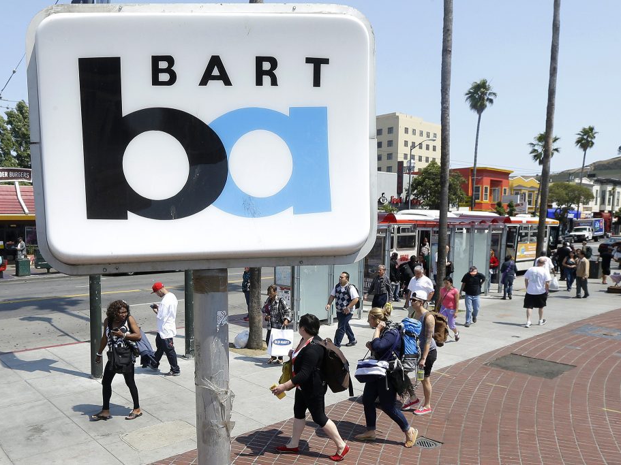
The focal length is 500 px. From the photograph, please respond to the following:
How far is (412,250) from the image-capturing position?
65.8ft

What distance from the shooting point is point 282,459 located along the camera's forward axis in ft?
18.9

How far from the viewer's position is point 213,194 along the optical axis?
173cm

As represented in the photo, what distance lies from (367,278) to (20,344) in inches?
416

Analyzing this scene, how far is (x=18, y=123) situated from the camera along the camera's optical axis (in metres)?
40.8

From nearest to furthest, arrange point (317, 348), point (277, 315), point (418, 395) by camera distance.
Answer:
point (317, 348) → point (418, 395) → point (277, 315)

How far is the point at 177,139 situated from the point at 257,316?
29.9 feet

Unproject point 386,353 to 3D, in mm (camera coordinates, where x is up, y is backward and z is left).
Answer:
(-1504, -6182, -937)

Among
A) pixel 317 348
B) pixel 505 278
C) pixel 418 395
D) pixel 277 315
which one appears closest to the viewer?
pixel 317 348

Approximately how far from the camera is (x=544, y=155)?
69.9ft

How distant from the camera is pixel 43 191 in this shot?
5.36 ft

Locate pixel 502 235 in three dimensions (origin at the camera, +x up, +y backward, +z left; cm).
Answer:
(-15, -2142, -819)

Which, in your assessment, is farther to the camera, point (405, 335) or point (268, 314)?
point (268, 314)

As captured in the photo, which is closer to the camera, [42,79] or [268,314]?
[42,79]

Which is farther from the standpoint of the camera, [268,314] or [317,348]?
[268,314]

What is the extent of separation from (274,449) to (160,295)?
12.6 ft

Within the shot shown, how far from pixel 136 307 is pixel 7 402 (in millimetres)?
8110

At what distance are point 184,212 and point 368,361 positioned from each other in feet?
16.1

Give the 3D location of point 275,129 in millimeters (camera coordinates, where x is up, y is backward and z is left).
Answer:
(367, -1772, 124)

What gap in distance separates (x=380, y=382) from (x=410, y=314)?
311 cm

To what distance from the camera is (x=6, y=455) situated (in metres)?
5.73

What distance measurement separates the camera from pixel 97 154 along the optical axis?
164 centimetres

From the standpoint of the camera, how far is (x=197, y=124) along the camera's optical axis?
1.71 meters
